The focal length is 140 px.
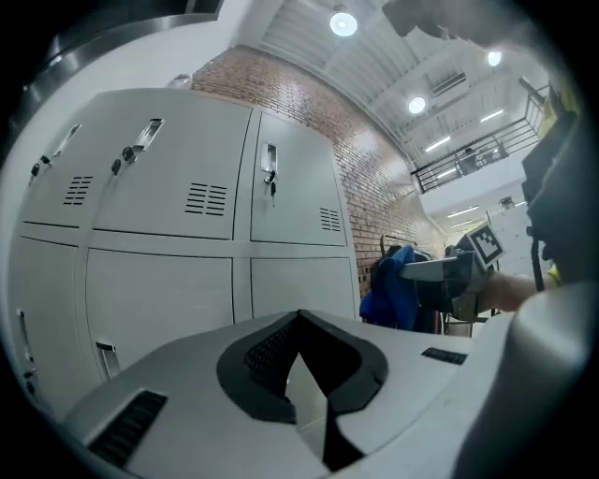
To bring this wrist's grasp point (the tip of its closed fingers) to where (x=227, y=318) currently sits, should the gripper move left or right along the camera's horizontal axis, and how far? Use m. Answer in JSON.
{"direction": "left", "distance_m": 0.123}

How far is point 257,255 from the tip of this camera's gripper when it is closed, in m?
0.165

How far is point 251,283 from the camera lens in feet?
0.756

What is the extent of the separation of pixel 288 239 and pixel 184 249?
19.1 centimetres

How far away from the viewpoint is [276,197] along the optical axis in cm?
30.2

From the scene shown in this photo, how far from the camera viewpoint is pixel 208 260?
0.203 metres

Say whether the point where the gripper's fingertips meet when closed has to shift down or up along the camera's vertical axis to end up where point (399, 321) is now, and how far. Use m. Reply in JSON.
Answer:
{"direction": "down", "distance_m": 0.080}

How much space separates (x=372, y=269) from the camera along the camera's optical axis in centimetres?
112.9

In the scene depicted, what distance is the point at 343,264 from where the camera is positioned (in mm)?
360

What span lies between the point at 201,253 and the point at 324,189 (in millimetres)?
345

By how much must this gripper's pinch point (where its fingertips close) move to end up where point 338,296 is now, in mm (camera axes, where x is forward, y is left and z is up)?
(215, -85, -86)

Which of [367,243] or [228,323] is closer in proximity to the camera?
[228,323]

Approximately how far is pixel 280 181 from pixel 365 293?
1091 millimetres

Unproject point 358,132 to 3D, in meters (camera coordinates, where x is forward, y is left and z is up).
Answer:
(1.986, -1.013, 1.842)

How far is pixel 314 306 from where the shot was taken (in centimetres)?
28.3

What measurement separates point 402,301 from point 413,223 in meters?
2.959

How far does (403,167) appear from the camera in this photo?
3.243m

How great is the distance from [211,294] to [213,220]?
124mm

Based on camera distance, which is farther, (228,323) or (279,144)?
(279,144)

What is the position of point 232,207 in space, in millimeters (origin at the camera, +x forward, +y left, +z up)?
(246, 126, 60)

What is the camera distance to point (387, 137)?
3.356 meters

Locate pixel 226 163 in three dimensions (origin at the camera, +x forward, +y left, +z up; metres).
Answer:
(0.258, 0.156, 0.161)

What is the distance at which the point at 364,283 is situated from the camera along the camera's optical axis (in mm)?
1061

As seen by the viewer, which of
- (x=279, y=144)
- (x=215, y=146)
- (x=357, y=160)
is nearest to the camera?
(x=215, y=146)

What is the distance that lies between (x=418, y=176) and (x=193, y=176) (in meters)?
5.625

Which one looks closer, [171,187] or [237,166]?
[171,187]

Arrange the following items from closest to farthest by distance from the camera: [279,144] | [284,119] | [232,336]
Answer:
1. [232,336]
2. [279,144]
3. [284,119]
